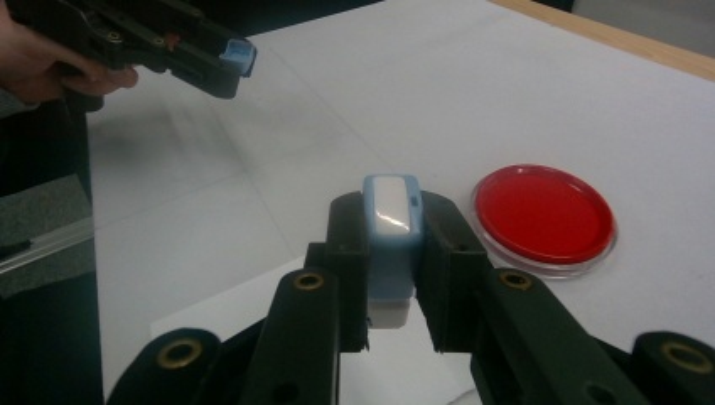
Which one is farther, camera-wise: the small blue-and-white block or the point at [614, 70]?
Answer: The point at [614, 70]
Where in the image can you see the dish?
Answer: [542, 216]
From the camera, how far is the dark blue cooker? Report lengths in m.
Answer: I don't see the dark blue cooker anywhere in the frame.
